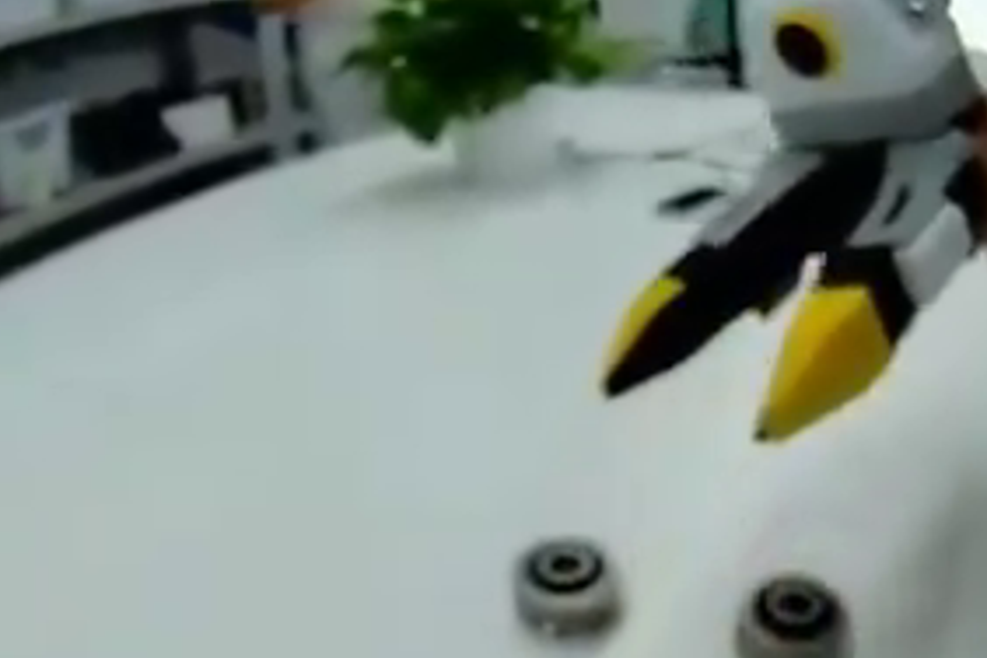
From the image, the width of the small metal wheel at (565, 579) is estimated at 38 millimeters.
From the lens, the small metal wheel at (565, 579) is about 273 millimeters away.
